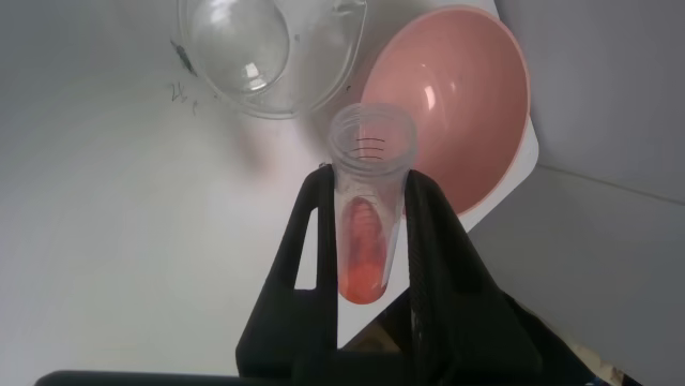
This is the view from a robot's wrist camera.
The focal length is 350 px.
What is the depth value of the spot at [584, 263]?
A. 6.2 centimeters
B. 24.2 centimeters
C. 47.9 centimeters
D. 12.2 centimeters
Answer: C.
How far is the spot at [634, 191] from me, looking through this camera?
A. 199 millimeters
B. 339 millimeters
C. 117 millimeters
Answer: B.
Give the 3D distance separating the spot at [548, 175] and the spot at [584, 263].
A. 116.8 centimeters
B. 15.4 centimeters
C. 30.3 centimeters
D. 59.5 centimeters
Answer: B.
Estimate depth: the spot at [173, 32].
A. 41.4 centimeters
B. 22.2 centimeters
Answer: B.
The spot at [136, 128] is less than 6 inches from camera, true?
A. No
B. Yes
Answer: A.
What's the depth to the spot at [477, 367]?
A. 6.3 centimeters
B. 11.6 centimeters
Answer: A.
